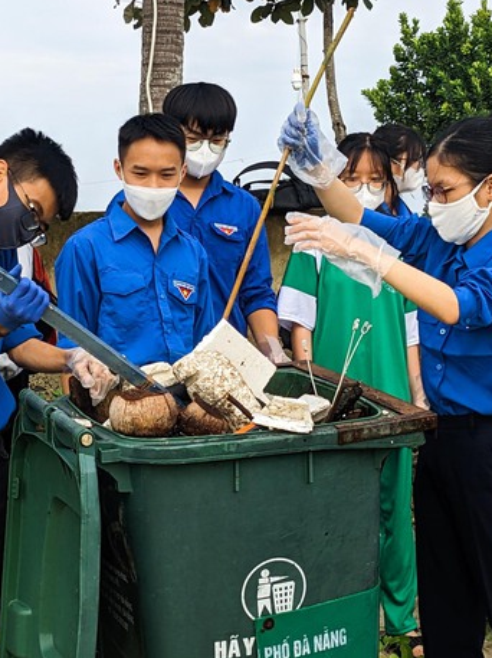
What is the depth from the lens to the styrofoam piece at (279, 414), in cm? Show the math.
Edge pixels: (253, 414), (313, 422)
Physical size parallel to the image plane ≈ 14.0 cm
Size in the image = √((313 - 253)² + (422 - 414)²) = 61 px
Focal length ≈ 1010 px
Distance = focal length · physical size / size in the image = 1010 · 14.0 / 61 = 231.8 cm
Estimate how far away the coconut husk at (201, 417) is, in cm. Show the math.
Edge pixels: (179, 422), (227, 422)
Physical size parallel to the image plane ≈ 11.2 cm
Size in the image = 227 - 179 = 48 px
Distance = focal length · physical size / size in the image = 1010 · 11.2 / 48 = 235.7 cm
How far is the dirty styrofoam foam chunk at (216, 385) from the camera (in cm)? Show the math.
Edge pixels: (191, 352), (243, 426)
Physical size parallel to the image plane ≈ 21.7 cm
Size in the image = √((243 - 191)² + (426 - 352)²) = 90 px
Distance = focal length · physical size / size in the image = 1010 · 21.7 / 90 = 243.5 cm
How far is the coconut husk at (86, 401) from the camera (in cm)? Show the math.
Edge pixels: (68, 378), (120, 387)
Physical size parallel to the image plane ≈ 13.5 cm
Size in the image = √((120 - 68)² + (387 - 378)²) = 53 px
Distance = focal length · physical size / size in the image = 1010 · 13.5 / 53 = 257.3 cm
